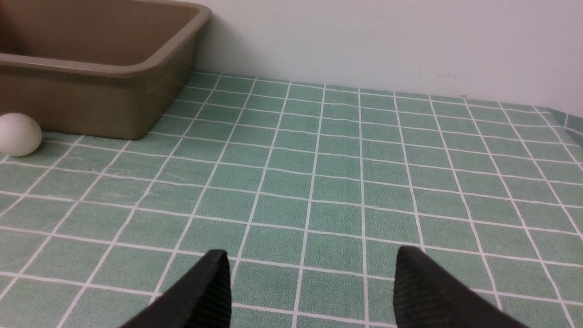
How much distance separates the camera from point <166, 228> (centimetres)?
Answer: 32.7 centimetres
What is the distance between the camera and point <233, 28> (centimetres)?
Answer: 54.2 centimetres
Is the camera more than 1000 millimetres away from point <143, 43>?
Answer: No
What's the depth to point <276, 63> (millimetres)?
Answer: 565 millimetres
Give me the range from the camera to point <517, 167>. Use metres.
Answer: 0.442 metres
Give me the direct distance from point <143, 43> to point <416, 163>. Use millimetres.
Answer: 388 millimetres
